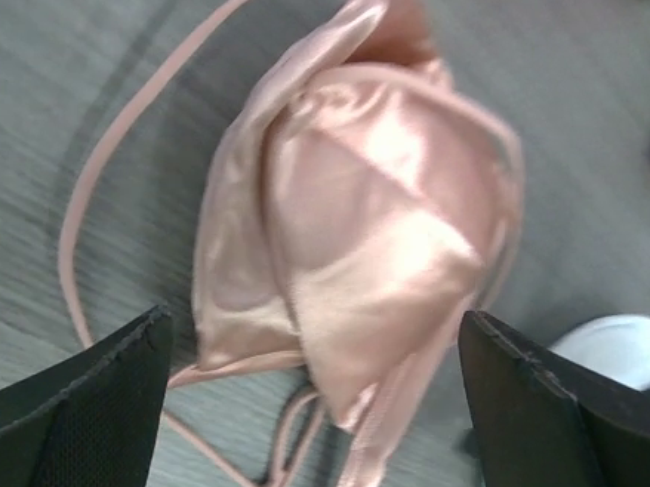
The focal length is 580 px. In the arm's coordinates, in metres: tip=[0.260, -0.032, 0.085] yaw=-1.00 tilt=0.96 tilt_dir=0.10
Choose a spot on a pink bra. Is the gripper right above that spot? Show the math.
Pink bra: at (364, 193)
Where the gripper would land: (259, 302)
Offset right in the picture ≈ 0.029 m
Offset up in the picture ≈ 0.034 m
Picture right, in the arm's axes = (cos(yaw), sin(yaw)) = (cos(-1.00), sin(-1.00)) = (0.540, -0.841)
Picture up, in the arm's axes = (-sin(yaw), cos(yaw)) = (0.841, 0.540)
Move = offset right × picture right + offset up × picture up = 0.029 × (0.540, -0.841) + 0.034 × (0.841, 0.540) = (0.044, -0.006) m
Target = tip + move = (0.260, -0.032) + (0.044, -0.006) = (0.304, -0.038) m
Distance to move = √(0.044² + (-0.006)²) = 0.044 m
Lined up (within 0.02 m)? 0.044 ≥ 0.02, so no
